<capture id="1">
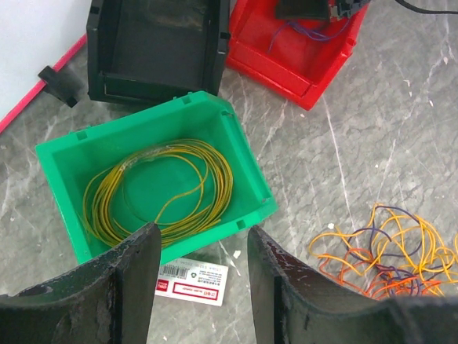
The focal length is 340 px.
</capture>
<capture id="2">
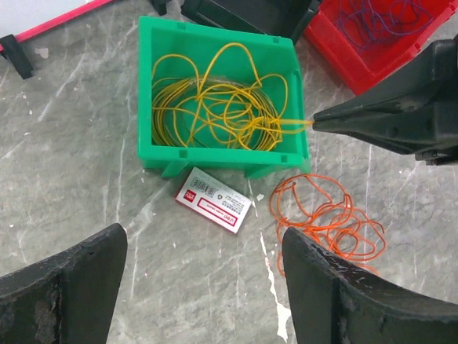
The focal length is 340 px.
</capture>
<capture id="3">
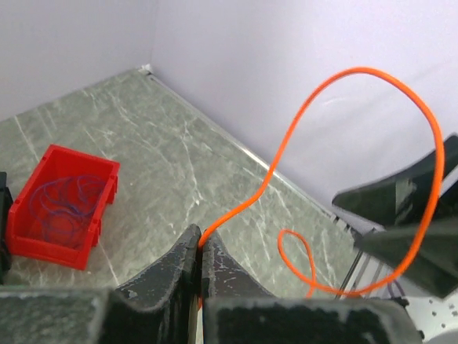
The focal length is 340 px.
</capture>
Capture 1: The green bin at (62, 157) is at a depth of 10 inches.
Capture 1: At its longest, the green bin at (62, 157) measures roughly 7 inches.
